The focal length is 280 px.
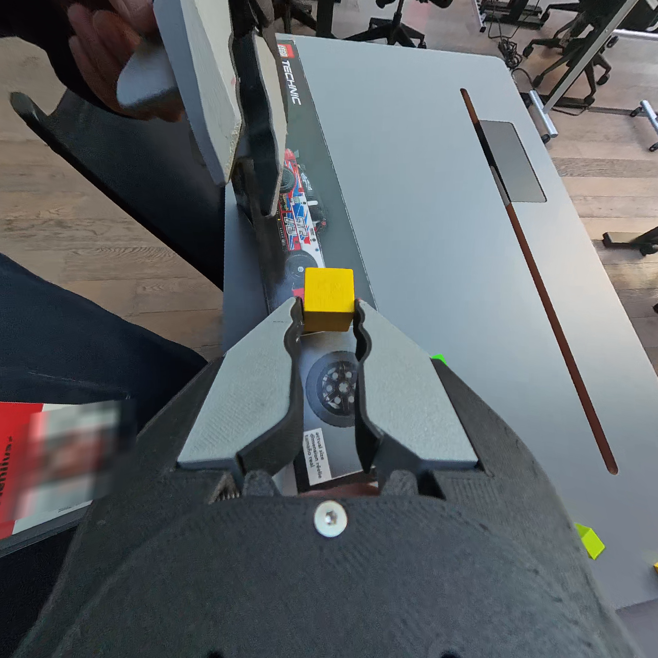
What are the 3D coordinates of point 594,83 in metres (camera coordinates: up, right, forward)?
(1.756, 1.896, 1.975)

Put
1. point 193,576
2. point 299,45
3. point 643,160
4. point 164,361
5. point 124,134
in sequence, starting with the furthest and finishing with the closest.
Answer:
point 643,160, point 299,45, point 124,134, point 164,361, point 193,576

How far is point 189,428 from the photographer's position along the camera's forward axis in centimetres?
7.0

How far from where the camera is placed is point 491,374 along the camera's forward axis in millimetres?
460

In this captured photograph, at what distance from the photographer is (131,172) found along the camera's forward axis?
0.416 metres

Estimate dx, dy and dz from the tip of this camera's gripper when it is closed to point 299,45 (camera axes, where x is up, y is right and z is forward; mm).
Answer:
(687, -73, 529)

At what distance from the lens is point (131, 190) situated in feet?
1.382

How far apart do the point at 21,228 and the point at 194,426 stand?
1.844 meters

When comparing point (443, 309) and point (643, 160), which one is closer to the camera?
point (443, 309)

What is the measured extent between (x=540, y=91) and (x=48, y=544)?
10.542ft

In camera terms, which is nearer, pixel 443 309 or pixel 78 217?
pixel 443 309

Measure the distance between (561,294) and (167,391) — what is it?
69.4 centimetres

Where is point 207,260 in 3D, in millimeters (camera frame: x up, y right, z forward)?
(139, -247, 561)

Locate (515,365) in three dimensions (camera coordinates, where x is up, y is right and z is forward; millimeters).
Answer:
(-63, 318, 471)

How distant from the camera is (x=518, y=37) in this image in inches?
90.79

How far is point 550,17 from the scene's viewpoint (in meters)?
2.457

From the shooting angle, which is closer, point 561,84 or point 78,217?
point 78,217

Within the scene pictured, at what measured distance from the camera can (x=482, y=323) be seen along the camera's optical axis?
19.28 inches

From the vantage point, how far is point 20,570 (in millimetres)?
166

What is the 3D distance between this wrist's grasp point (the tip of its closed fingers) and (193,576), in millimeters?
123

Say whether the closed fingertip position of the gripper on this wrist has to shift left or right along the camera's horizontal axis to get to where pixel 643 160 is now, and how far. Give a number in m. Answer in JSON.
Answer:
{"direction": "right", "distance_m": 2.208}

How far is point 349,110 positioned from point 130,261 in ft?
3.766

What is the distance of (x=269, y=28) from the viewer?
164 millimetres

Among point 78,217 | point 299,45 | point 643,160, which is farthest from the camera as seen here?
point 643,160

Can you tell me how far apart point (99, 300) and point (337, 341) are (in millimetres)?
1410

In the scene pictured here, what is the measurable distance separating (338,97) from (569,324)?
0.689 metres

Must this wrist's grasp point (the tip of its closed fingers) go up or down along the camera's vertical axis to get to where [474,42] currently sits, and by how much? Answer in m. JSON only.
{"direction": "up", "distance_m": 2.270}
